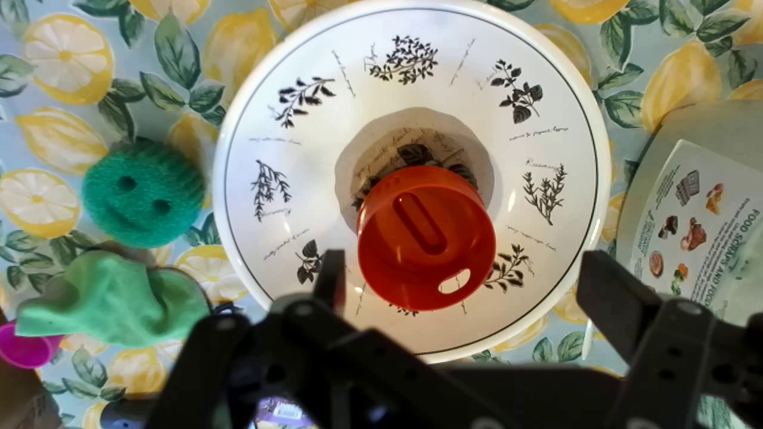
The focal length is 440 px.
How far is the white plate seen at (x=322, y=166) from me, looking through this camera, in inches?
~16.2 in
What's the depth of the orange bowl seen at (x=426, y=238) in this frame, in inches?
~16.9 in
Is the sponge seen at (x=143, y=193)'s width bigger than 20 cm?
no
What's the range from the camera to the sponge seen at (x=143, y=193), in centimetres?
~39.3 cm
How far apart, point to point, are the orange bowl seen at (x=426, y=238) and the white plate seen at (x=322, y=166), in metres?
~0.122 m
